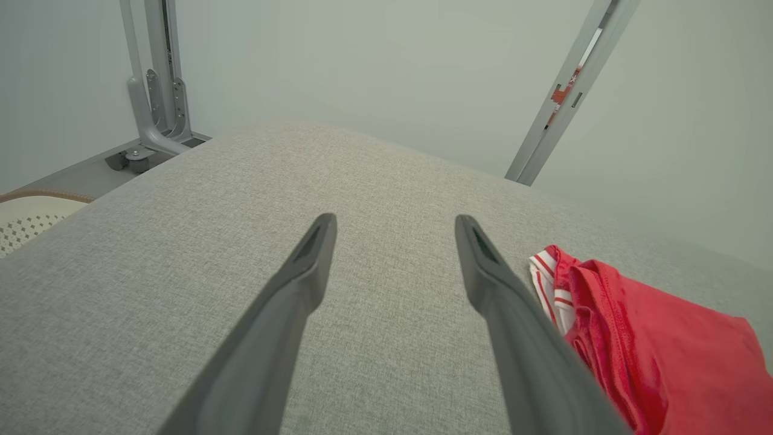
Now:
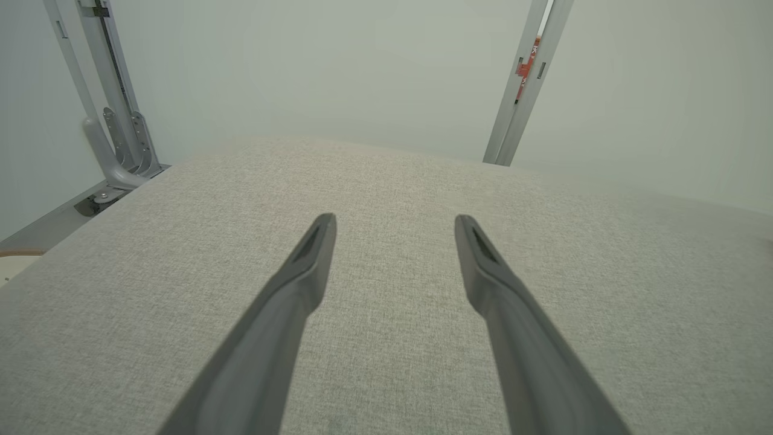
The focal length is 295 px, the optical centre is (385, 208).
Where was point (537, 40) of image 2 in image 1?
[577, 70]
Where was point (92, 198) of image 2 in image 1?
[123, 154]
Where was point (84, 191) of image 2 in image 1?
[116, 146]
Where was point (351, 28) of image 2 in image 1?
[400, 31]
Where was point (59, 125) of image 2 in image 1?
[105, 80]
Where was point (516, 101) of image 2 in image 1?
[546, 126]
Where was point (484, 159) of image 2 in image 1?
[506, 176]
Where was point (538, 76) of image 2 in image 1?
[573, 105]
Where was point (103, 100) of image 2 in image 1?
[149, 62]
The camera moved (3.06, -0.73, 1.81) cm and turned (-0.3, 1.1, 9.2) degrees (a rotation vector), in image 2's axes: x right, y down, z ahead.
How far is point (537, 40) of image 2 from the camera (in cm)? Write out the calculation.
Same point in image 1: (577, 70)
Lens distortion: small
Without the rotation = (577, 70) rotated by (0.3, -1.1, -9.2) degrees = (545, 41)
Parallax in x = 545 - 537 = 8 px, too small to triangulate
Estimated depth ≈ 62.6 cm
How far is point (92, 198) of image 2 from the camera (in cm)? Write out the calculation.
Same point in image 1: (123, 154)
Lens distortion: too large to triangulate
Estimated depth ≈ 74.9 cm
